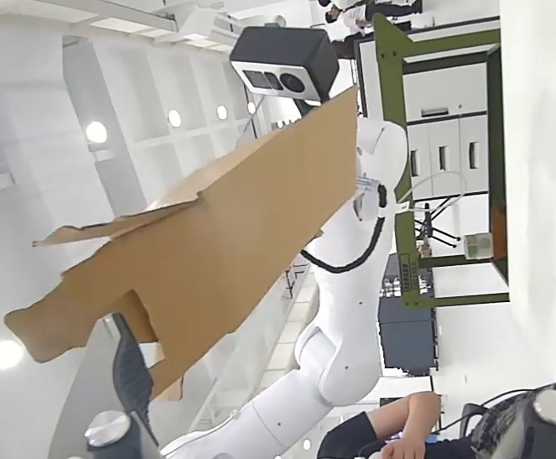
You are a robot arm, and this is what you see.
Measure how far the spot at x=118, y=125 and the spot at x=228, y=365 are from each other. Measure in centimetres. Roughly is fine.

356 cm.

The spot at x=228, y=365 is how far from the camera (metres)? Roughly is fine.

6.08 m.

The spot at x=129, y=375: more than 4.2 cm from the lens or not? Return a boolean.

True

